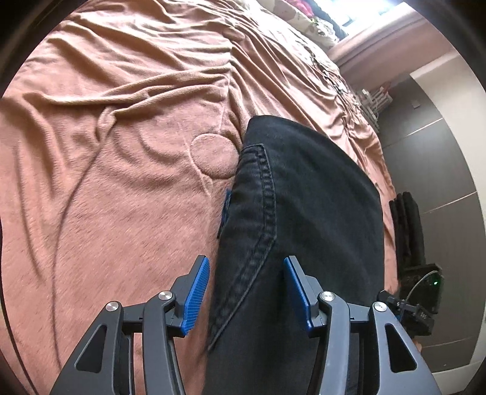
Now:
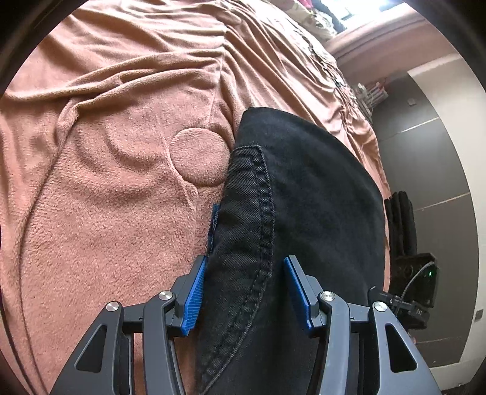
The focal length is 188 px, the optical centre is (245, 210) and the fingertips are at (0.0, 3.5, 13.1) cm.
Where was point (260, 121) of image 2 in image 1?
[263, 125]
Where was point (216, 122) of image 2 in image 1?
[226, 129]
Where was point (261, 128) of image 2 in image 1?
[264, 131]
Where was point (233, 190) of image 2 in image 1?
[241, 182]
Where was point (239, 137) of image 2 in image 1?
[246, 139]
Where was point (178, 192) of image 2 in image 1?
[197, 181]
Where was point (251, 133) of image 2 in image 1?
[256, 135]
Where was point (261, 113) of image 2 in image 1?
[264, 119]
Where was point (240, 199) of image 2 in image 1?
[246, 191]
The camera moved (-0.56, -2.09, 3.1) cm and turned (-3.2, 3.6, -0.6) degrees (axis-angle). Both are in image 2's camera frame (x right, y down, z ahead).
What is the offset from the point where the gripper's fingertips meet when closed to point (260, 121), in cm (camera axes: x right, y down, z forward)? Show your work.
Match in image 1: (263, 125)
Lens distortion: small
Without the rotation = (263, 125) rotated by (3.2, -3.6, 0.6) degrees = (252, 113)
Disparity in x = 252 − 260 = -8 px, too small to triangulate
Depth by eye ≈ 14.3 cm
Right of the camera ≈ 1.3 cm
Down from the camera ≈ -7.4 cm
Offset = (right, down, depth) − fingertips = (1.3, -7.4, 14.3) − (0.0, 3.5, 13.1) = (1.3, -10.9, 1.2) cm
Is that point where the fingertips would close? no
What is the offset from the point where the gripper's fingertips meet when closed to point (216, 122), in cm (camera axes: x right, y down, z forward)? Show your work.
Match in image 1: (226, 129)
Lens distortion: small
Without the rotation = (226, 129) rotated by (3.2, -3.6, 0.6) degrees = (214, 115)
Disparity in y = 115 − 122 = -7 px, too small to triangulate
Depth by eye ≈ 14.9 cm
Right of the camera ≈ -2.5 cm
Down from the camera ≈ -7.7 cm
Offset = (right, down, depth) − fingertips = (-2.5, -7.7, 14.9) − (0.0, 3.5, 13.1) = (-2.5, -11.2, 1.8) cm
Is that point where the fingertips would close? no
